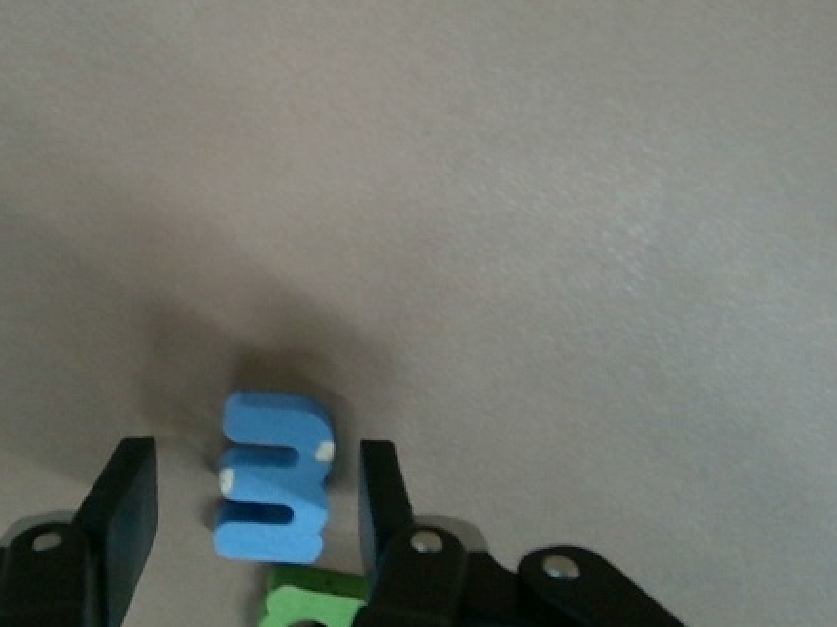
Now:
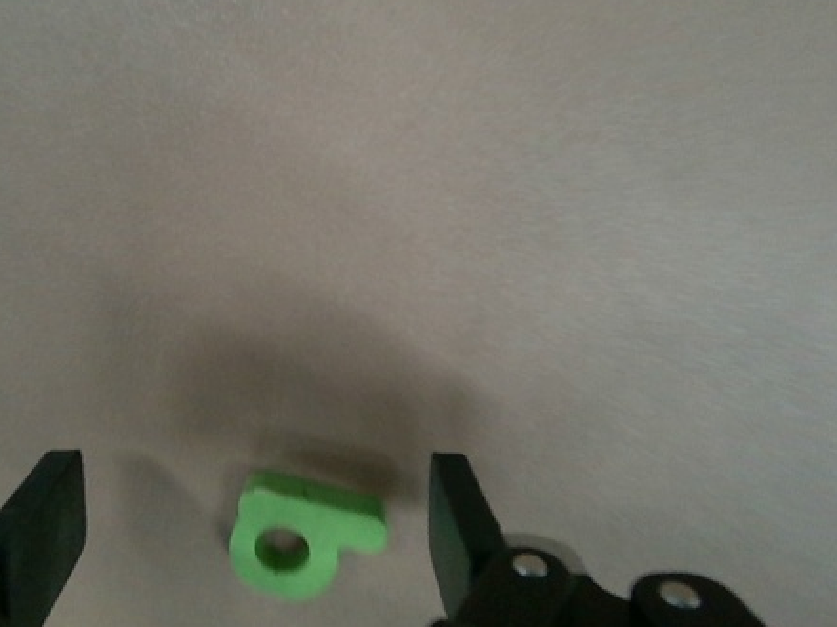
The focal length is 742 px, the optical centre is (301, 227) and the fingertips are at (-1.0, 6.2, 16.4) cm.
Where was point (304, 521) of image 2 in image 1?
[330, 613]
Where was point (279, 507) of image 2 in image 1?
[307, 602]
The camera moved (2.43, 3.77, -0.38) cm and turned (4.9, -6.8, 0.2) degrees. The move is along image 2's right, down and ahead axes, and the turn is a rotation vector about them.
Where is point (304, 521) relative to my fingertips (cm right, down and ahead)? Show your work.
Match in image 1: (330, 613)
Lens distortion: small
Corrected for the turn = (330, 613) rotated by (-4.9, 6.8, -0.2) degrees = (424, 703)
Disparity in y = 703 − 521 = 182 px
Pixels from centre = 703 − 227 = 476 px
Depth = (focal length × move down − pixels from centre × move ahead) ÷ disparity = (742 × 3.77 − 476 × (-0.38)) ÷ 182 = (2797.34 − (-180.88)) ÷ 182 = 2978.22 ÷ 182 = 16.4 cm
Right of the camera = (x − centre x) × depth ÷ focal length = (304 − 301) × 16.4 ÷ 742 = 0.1 cm
Down from the camera = (y − centre y) × depth ÷ focal length = (521 − 227) × 16.4 ÷ 742 = 6.5 cm
From the fingertips = (right, down, depth) − fingertips = (0.1, 6.5, 16.4) − (-1.0, 6.2, 16.4) = (1.1, 0.3, 0.0) cm
Between the fingers? yes
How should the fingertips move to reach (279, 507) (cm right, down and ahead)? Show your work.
Match in image 1: (307, 602)
Lens distortion: small
Corrected for the turn = (307, 602) rotated by (-4.9, 6.8, -0.2) degrees = (400, 689)
Disparity in y = 689 − 507 = 182 px
Pixels from centre = 689 − 227 = 462 px
Depth = (focal length × move down − pixels from centre × move ahead) ÷ disparity = (742 × 3.77 − 462 × (-0.38)) ÷ 182 = (2797.34 − (-175.56)) ÷ 182 = 2972.9 ÷ 182 = 16.3 cm
Right of the camera = (x − centre x) × depth ÷ focal length = (279 − 301) × 16.3 ÷ 742 = -0.5 cm
Down from the camera = (y − centre y) × depth ÷ focal length = (507 − 227) × 16.3 ÷ 742 = 6.2 cm
From the fingertips = (right, down, depth) − fingertips = (-0.5, 6.2, 16.3) − (-1.0, 6.2, 16.4) = (0.5, 0.0, -0.1) cm
Between the fingers? yes
